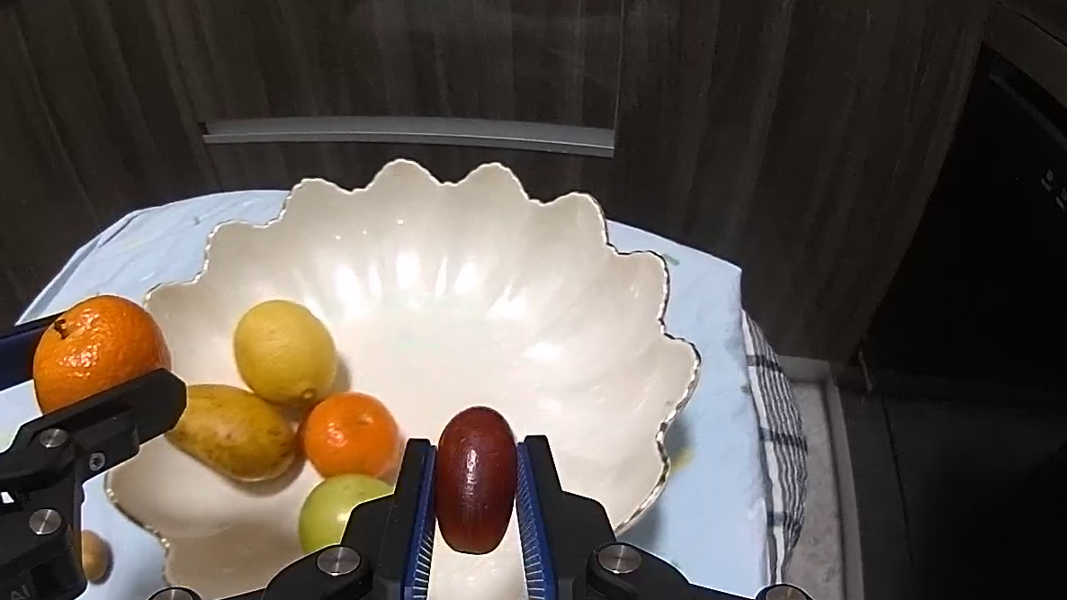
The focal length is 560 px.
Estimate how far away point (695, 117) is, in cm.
56.0
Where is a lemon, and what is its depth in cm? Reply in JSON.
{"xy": [286, 351], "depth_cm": 26.4}
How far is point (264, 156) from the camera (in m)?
0.739
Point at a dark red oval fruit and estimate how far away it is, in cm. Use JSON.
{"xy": [476, 479], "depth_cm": 10.7}
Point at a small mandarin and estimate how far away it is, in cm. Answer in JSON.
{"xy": [352, 434], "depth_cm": 24.0}
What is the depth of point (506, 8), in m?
0.526
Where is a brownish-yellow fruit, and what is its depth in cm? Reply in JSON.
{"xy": [232, 430], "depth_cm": 24.0}
